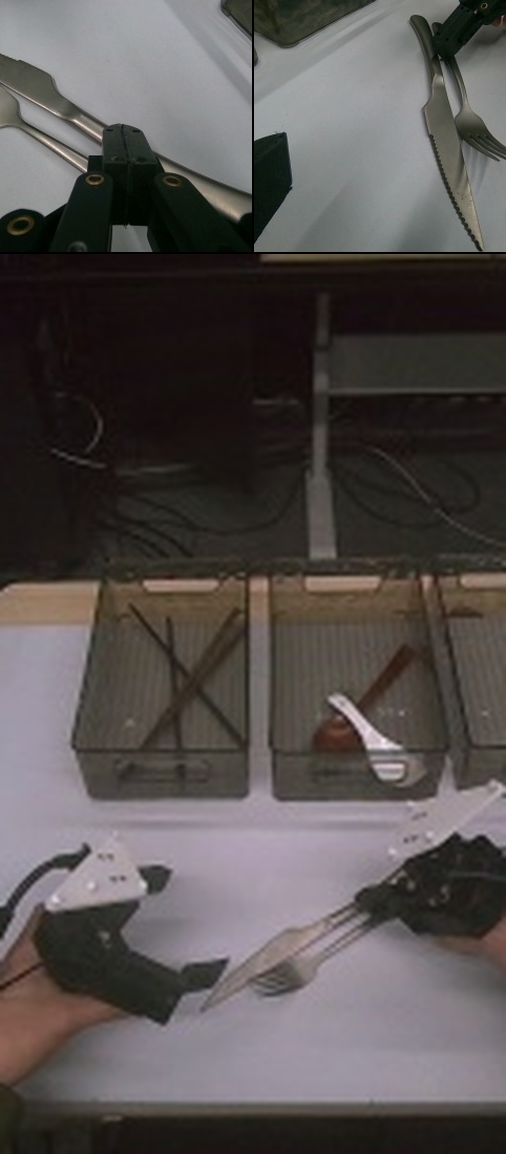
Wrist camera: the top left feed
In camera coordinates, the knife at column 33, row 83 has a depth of one hundred twenty-nine millimetres.
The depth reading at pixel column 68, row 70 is one hundred thirty-eight millimetres.
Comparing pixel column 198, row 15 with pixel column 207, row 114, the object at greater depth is pixel column 198, row 15.
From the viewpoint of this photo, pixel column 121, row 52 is one hundred forty-seven millimetres away.
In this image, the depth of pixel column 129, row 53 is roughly one hundred forty-six millimetres.
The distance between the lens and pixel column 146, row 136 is one hundred twenty-two millimetres.
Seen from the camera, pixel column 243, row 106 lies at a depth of one hundred thirty-four millimetres.
